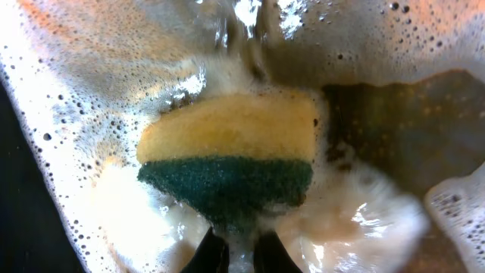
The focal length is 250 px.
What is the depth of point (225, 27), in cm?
7.3
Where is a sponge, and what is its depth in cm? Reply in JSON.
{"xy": [226, 150], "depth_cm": 7.4}
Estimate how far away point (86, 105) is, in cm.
8.4
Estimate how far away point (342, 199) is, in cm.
8.7
